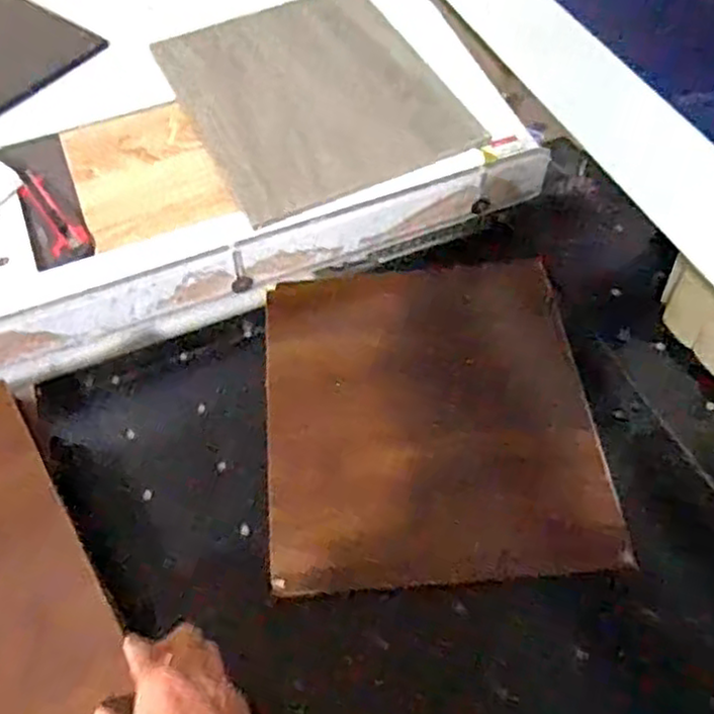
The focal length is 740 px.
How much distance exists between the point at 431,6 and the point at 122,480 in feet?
2.38

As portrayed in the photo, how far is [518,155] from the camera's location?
2.753 ft

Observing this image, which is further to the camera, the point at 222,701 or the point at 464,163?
the point at 464,163

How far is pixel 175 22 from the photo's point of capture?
0.97 m

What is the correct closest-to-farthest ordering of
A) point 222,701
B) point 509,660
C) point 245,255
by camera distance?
1. point 222,701
2. point 509,660
3. point 245,255

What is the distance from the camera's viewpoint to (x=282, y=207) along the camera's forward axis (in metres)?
0.79

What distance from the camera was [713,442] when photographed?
29.91 inches

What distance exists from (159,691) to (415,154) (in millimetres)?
603

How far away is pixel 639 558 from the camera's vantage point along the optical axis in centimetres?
70.9

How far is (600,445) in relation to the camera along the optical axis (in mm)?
765

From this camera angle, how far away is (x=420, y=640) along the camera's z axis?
27.67 inches

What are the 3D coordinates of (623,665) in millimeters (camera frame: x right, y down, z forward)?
(236, 274, 672)

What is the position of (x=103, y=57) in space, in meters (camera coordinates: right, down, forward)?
(-0.325, -0.385, 0.926)

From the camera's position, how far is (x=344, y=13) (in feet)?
3.10

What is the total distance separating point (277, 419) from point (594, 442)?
33.0cm

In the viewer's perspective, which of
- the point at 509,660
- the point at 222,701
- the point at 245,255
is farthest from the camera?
the point at 245,255

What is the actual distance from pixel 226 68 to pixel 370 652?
2.186 ft

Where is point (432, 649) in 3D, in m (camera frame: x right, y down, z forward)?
(0.070, 0.273, 0.701)

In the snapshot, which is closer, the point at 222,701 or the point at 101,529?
the point at 222,701

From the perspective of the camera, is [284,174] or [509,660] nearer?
[509,660]

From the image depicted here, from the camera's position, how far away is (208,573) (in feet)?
2.34

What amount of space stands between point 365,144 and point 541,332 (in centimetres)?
29.4

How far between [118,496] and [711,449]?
23.74 inches
